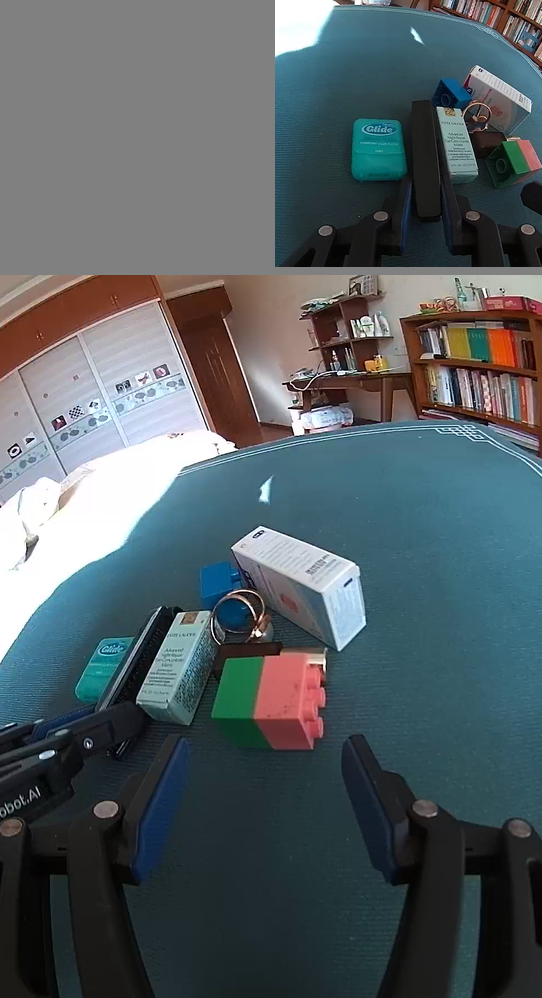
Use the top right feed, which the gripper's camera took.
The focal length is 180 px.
(1) Is the breadth of the floss case at (379, 150) smaller than 9 centimeters?
Solution: yes
